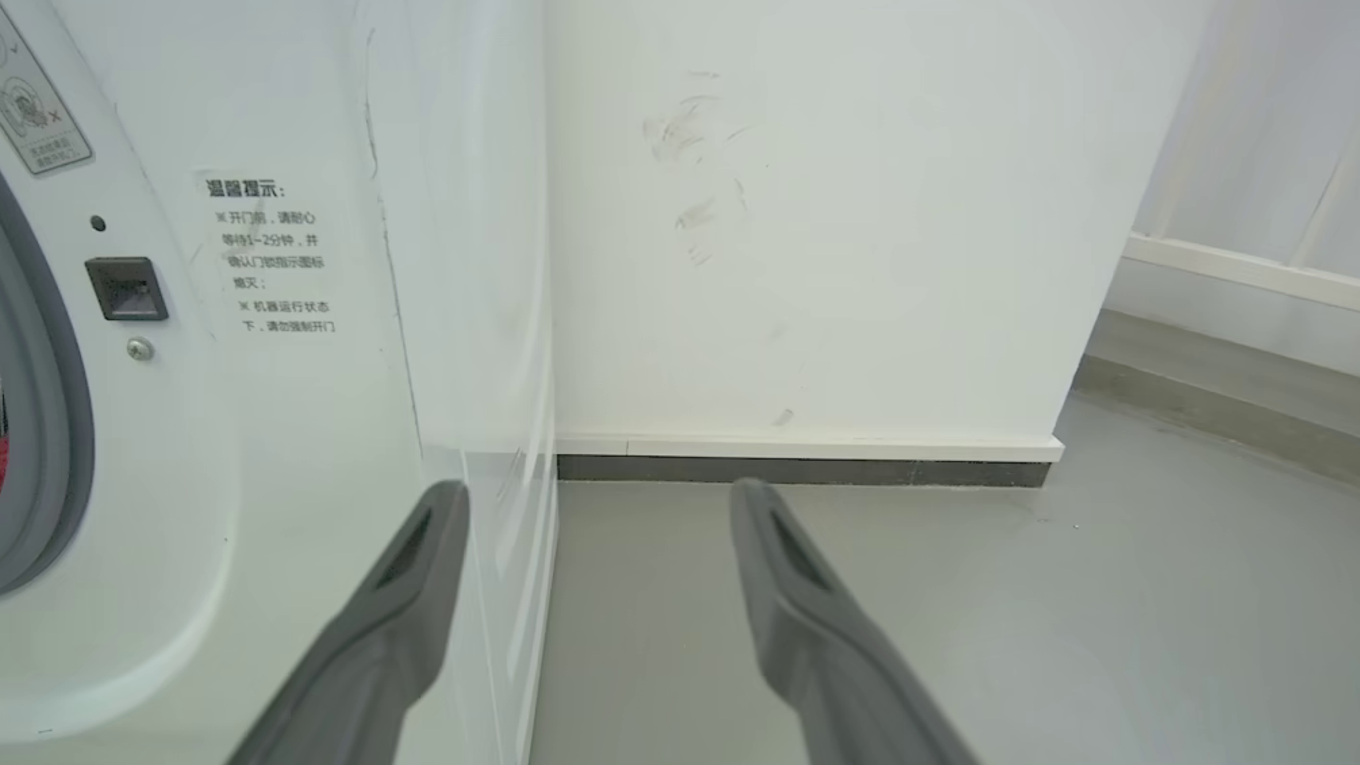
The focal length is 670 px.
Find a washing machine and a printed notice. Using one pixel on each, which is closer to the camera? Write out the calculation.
Washing machine: at (139, 319), depth ≈ 23.1 cm
Printed notice: at (265, 242), depth ≈ 19.6 cm
Compare the depths: 19.6 < 23.1
Closer: printed notice
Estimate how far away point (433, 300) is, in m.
0.231
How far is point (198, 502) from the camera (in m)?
0.275
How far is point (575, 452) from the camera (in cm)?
92.2
